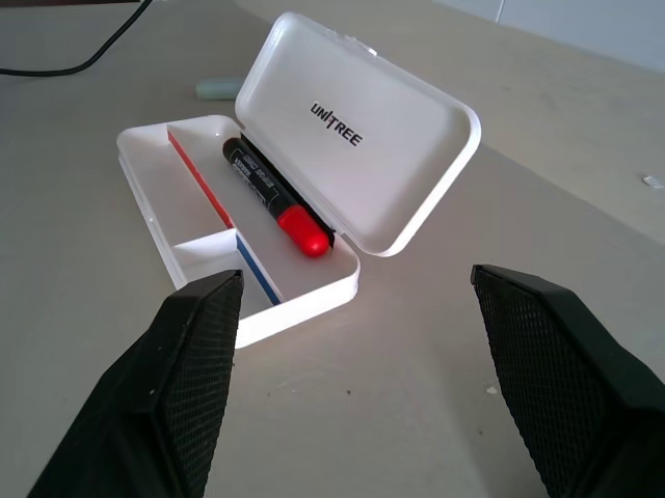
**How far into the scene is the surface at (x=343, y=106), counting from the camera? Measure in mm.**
276 mm

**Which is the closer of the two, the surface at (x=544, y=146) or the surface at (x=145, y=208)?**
the surface at (x=145, y=208)

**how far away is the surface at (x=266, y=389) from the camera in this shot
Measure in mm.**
189 mm

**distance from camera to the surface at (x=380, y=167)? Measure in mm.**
250 mm

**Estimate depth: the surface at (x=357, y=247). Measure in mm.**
248 mm

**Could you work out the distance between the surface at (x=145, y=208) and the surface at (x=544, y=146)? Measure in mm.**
355 mm

